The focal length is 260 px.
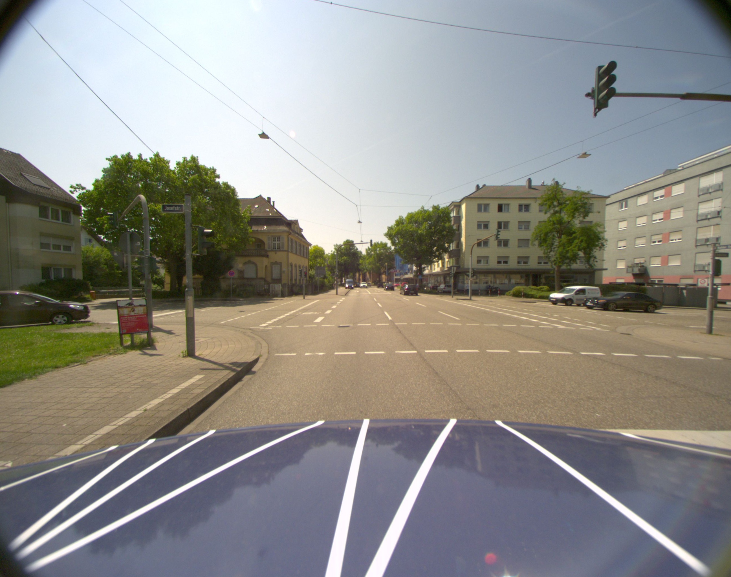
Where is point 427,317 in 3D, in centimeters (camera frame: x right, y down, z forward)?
(302, 131, 1279)

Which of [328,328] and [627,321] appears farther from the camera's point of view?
[627,321]

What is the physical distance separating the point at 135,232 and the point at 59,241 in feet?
27.5

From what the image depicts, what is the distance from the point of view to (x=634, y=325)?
1262 cm

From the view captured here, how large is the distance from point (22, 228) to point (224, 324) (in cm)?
2536

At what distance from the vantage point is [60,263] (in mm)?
23773

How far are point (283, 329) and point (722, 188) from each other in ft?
194

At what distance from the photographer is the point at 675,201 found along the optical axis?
40.1 meters

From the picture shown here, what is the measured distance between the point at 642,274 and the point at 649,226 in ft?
27.0

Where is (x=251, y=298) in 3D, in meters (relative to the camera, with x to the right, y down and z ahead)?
(-12.20, 0.76, 27.04)

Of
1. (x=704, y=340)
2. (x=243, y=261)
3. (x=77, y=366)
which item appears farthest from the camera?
(x=243, y=261)

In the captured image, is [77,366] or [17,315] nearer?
[77,366]

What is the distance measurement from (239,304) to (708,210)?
204 ft

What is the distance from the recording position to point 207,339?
8723 millimetres

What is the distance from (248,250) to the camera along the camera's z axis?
3413 centimetres

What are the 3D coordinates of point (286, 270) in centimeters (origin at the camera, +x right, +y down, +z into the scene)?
(-1122, -300, 3592)

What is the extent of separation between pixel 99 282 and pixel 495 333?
60639 mm

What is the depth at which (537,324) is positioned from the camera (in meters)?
11.4

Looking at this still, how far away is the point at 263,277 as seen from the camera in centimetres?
3437

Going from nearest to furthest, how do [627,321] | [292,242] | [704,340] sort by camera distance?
[704,340], [627,321], [292,242]

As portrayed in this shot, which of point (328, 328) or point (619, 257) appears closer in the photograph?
point (328, 328)

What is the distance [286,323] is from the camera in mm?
11698

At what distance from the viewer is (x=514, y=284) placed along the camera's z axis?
4163 centimetres
